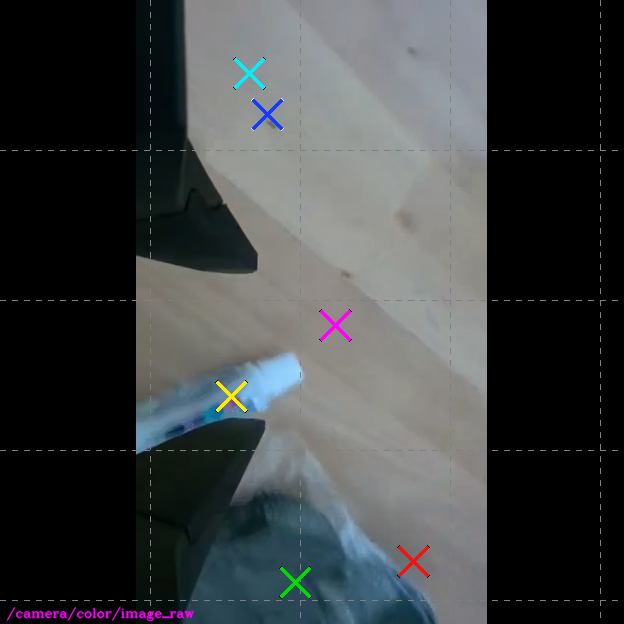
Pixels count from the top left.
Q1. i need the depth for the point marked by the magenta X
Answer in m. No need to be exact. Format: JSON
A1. {"estimate_m": 0.17}

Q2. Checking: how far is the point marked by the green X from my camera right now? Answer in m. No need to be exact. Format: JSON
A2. {"estimate_m": 0.15}

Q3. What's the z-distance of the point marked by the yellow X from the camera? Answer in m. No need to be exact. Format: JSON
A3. {"estimate_m": 0.14}

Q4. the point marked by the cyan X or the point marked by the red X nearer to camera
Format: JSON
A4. {"estimate": "point marked by the cyan X"}

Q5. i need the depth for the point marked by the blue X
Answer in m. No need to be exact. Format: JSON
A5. {"estimate_m": 0.16}

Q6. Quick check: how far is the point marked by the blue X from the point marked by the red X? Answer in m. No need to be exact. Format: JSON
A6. {"estimate_m": 0.27}

